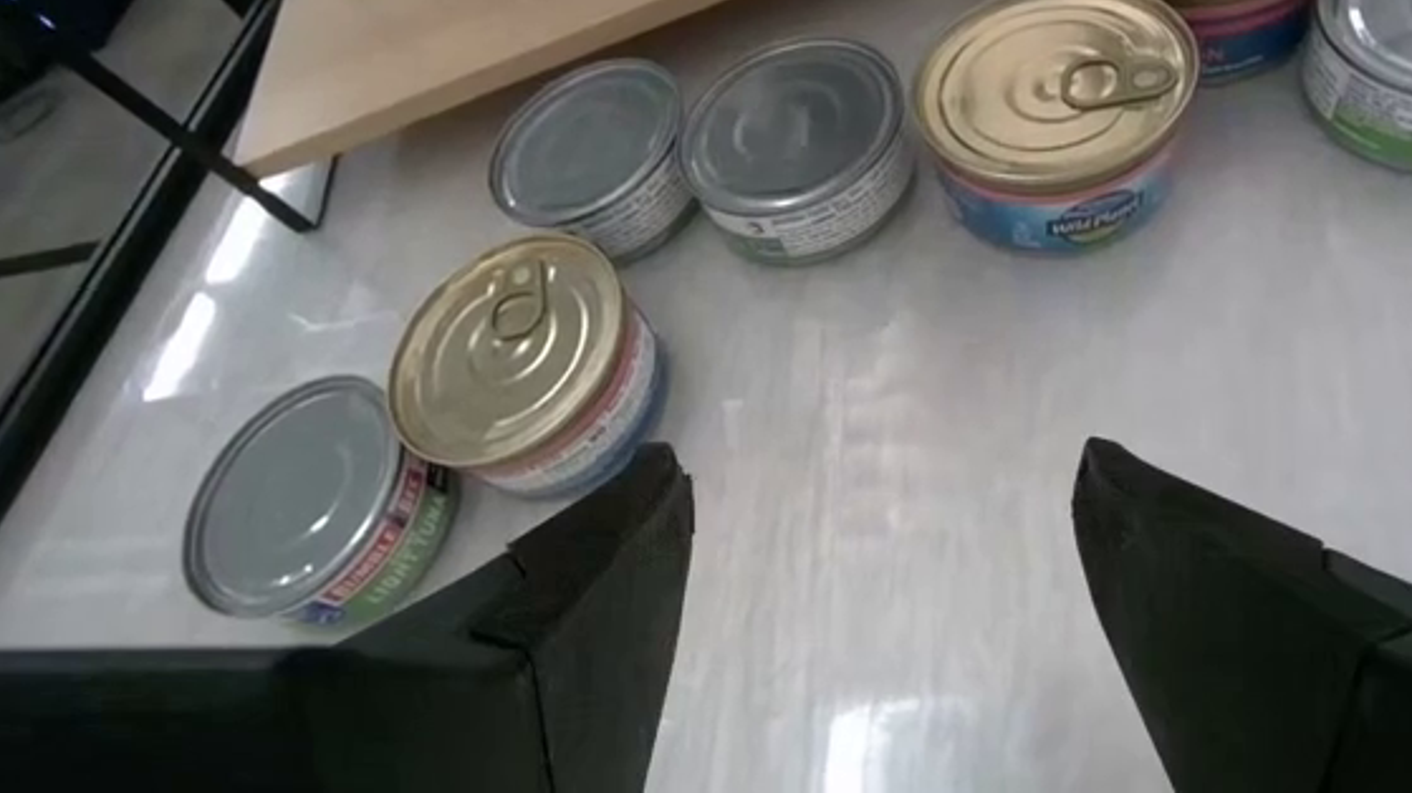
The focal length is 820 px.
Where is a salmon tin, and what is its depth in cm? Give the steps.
Pixel: (526, 377)
Edges: (421, 306), (653, 422)
Span in pixels = sqrt((653 - 421)^2 + (422 - 306)^2) = 259 px
Real span ≈ 9.1 cm
Distance from the camera = focal length * real span / span in pixels = 820 * 9.1 / 259 = 28.8 cm
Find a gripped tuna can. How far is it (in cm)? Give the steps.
Pixel: (1059, 71)
Edges: (934, 159), (1196, 72)
Span in pixels = sqrt((1196 - 934)^2 + (159 - 72)^2) = 276 px
Real span ≈ 8.1 cm
Distance from the camera = focal length * real span / span in pixels = 820 * 8.1 / 276 = 24.1 cm
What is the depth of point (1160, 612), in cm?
8.4
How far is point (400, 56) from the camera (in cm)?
37.7
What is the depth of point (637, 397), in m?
0.275
